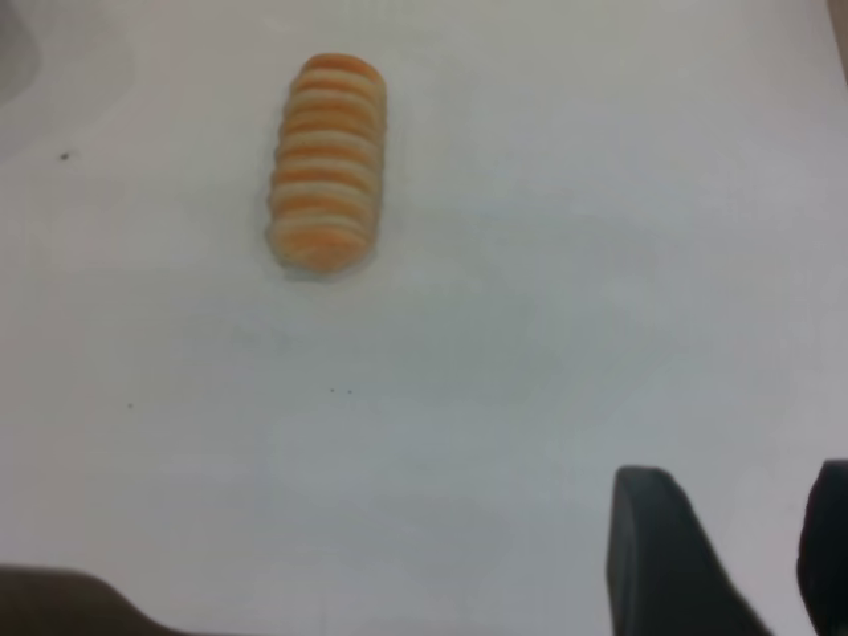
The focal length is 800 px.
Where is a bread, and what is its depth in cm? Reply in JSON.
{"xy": [327, 172], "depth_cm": 45.3}
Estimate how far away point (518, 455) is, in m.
0.433
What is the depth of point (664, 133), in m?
0.535
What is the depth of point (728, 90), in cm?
55.4
